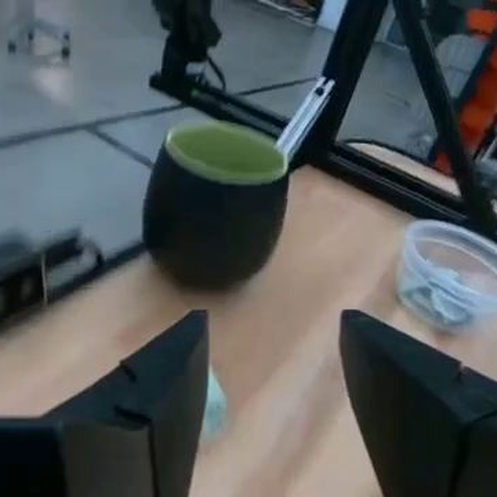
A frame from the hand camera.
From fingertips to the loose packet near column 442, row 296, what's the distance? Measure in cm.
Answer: 30.4
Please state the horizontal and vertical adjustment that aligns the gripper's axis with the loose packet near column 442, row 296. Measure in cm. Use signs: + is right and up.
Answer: (16.3, -10.6)
